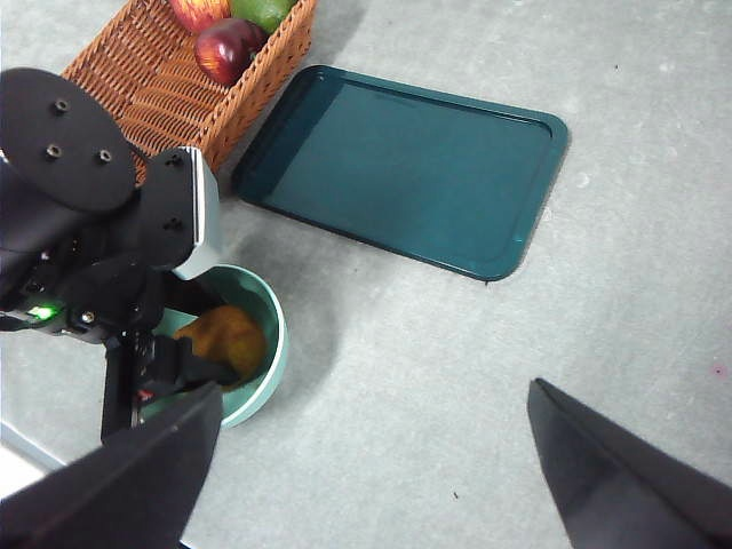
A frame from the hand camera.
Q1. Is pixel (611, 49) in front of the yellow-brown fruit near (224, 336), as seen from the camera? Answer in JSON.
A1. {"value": false}

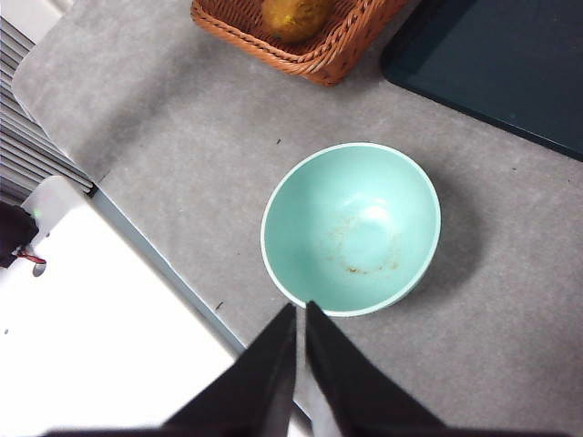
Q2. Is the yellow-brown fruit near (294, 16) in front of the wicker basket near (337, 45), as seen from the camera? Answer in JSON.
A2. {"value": false}

